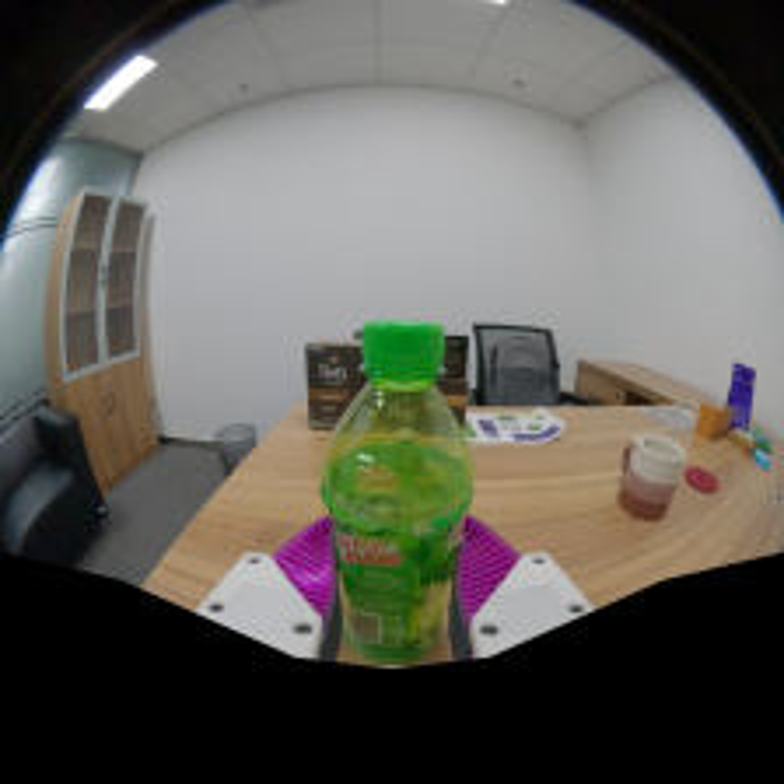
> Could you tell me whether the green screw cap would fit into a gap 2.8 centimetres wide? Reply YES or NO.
YES
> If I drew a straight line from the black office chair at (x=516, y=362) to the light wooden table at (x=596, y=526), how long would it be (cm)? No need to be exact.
106 centimetres
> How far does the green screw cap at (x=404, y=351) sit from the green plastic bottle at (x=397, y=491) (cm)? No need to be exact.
4 centimetres
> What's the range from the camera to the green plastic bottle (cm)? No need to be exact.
9 centimetres
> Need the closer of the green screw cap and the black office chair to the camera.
the green screw cap
